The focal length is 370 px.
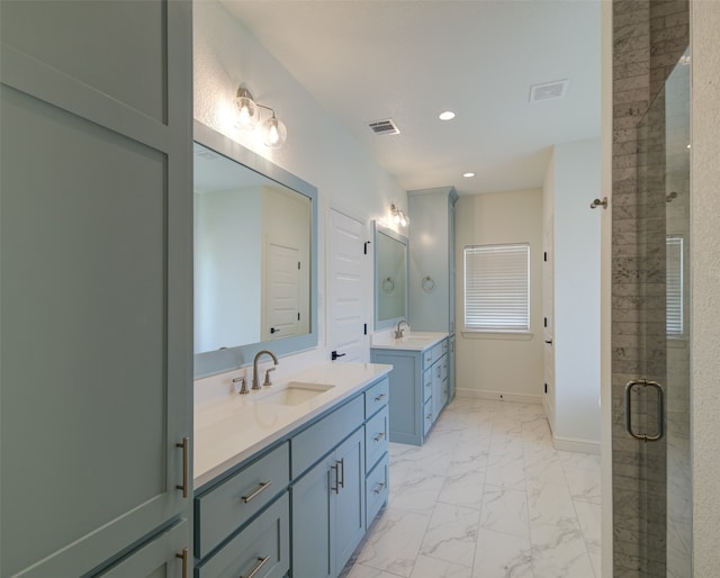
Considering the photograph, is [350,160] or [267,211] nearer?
[267,211]

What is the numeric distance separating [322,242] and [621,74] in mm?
1821

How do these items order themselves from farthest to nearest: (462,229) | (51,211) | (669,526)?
1. (462,229)
2. (669,526)
3. (51,211)

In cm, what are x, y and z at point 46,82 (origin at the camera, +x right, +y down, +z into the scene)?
(-52, -35, 62)

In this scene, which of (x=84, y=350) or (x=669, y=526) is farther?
(x=669, y=526)

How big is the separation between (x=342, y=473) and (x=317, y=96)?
7.65 ft

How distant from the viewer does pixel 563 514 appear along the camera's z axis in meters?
2.38

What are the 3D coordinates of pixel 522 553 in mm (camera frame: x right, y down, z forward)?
(878, 1430, 2014)

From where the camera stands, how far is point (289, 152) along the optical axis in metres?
2.28

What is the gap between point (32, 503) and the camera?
23.7 inches

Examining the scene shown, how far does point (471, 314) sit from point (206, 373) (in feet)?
13.5

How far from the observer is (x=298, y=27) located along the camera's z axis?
6.22 ft

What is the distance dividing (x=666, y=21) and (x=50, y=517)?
236cm

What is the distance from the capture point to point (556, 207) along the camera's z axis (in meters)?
3.38

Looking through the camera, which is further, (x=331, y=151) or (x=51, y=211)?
(x=331, y=151)

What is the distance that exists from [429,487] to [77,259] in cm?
271

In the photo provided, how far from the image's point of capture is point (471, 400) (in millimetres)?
4922

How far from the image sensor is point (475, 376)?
5031mm

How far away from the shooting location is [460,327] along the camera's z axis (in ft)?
16.8

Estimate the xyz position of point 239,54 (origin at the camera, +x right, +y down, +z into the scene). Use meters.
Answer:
(-0.60, -1.17, 1.86)

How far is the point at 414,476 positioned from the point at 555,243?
2.38 meters

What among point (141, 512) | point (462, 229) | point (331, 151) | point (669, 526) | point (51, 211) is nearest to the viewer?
point (51, 211)

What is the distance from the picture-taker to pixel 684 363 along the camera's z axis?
109 centimetres
